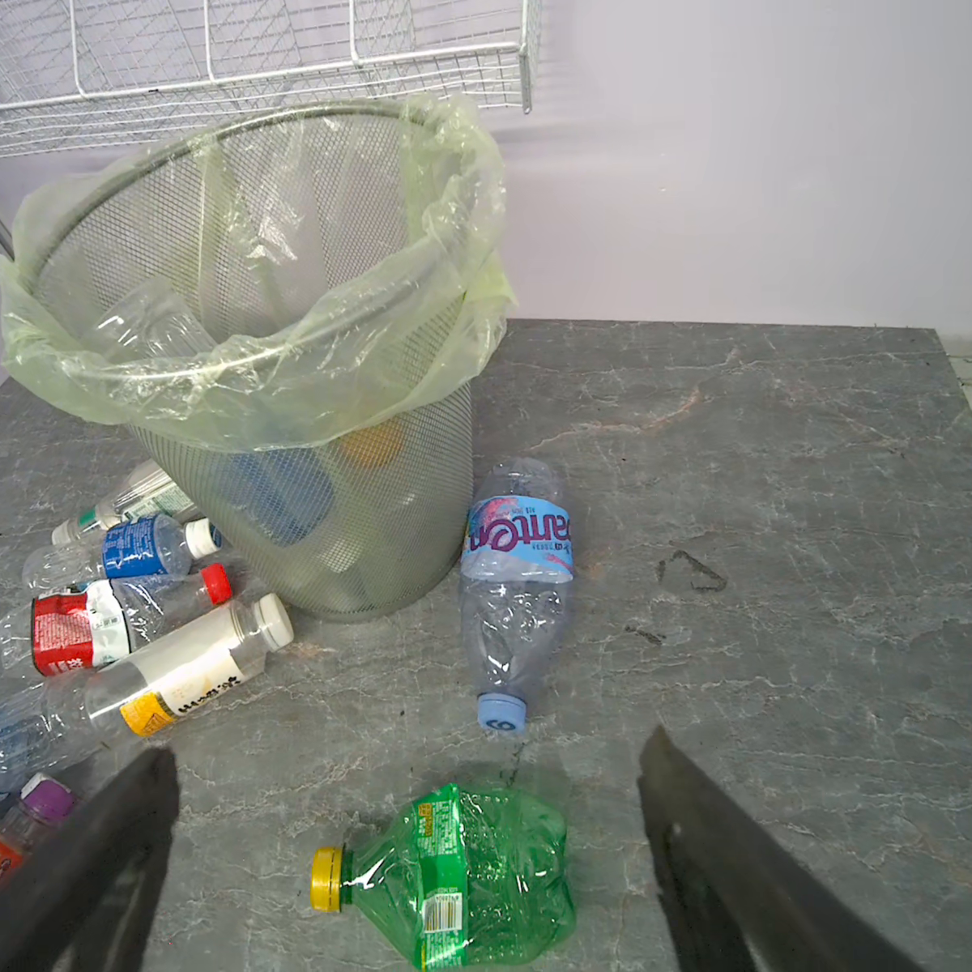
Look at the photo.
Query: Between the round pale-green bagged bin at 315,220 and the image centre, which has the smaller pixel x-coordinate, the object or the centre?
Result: the object
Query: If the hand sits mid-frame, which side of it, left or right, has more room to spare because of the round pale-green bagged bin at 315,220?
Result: right
